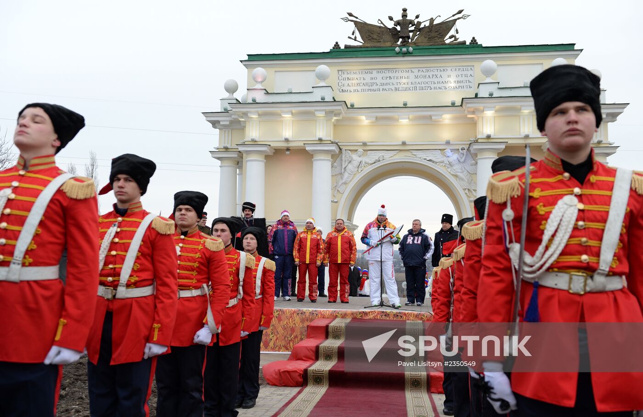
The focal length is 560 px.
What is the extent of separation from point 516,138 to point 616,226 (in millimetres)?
15160

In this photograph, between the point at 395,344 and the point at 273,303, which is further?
the point at 395,344

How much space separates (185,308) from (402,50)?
15.1 meters

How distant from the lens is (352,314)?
10.5 meters

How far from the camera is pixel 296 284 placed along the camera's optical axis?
623 inches

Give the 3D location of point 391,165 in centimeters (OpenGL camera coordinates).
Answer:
(223, 136, -1781)

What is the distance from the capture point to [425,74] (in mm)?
18000

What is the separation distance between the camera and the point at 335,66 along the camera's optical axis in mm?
18500

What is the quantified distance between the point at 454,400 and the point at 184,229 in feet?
9.82

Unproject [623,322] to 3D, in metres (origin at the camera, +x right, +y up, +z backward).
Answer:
(1.21, -0.45, -2.23)

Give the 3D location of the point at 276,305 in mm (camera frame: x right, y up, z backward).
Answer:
(-936, -1994, -11555)

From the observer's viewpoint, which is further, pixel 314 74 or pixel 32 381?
pixel 314 74

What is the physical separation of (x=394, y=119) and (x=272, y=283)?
1165 centimetres

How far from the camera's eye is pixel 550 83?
2432mm

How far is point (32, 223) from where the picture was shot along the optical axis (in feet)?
8.90

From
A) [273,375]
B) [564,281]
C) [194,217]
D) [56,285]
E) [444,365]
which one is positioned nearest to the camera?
[564,281]

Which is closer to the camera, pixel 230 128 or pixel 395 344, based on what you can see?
pixel 395 344

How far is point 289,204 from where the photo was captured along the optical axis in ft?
59.0

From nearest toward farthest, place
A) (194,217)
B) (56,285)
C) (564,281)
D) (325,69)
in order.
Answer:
(564,281) → (56,285) → (194,217) → (325,69)

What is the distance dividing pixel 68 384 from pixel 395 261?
26.1ft

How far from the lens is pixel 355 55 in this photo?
60.3ft

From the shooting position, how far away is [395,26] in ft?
63.2

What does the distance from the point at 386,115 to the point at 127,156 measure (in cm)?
1417
